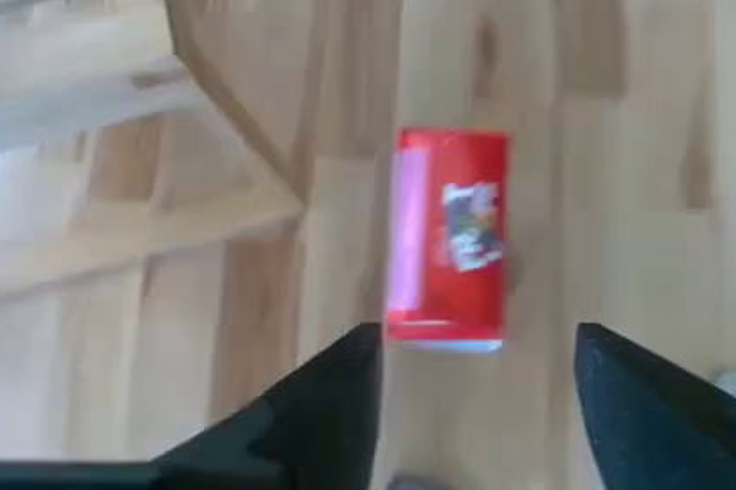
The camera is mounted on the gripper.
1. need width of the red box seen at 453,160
3.7 cm.
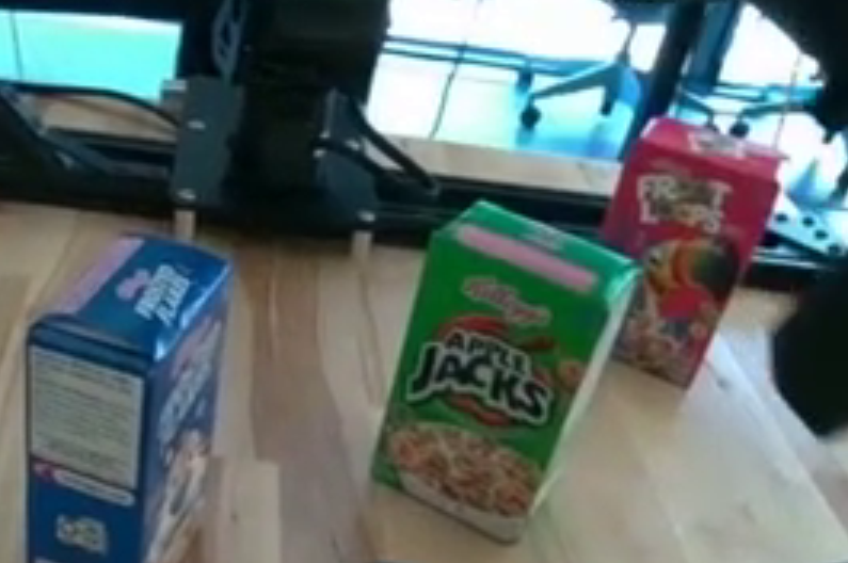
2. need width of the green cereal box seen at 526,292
7.4 cm.
